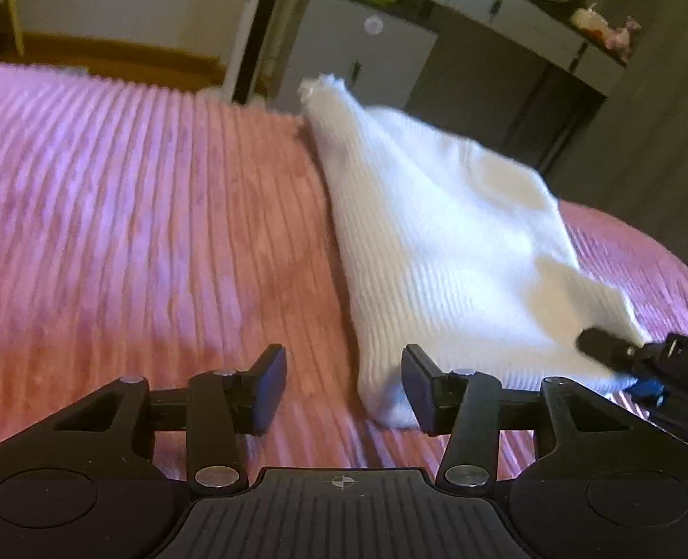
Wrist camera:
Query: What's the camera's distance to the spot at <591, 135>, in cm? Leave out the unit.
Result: 132.5
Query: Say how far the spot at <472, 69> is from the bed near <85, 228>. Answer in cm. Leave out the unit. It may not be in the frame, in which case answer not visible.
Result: 171.6
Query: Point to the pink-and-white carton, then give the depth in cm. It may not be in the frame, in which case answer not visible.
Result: not visible
